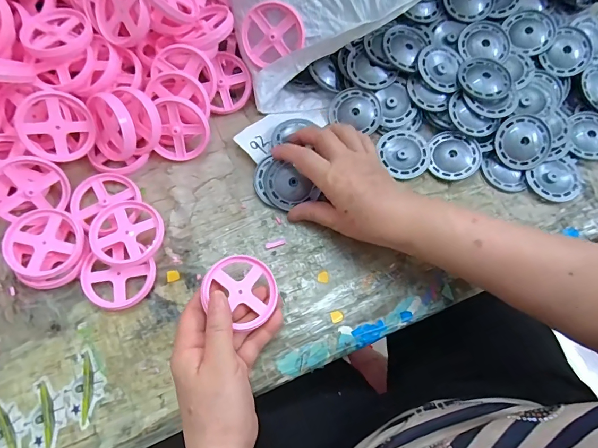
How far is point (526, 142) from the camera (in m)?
0.397
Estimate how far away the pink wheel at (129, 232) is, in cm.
36.1
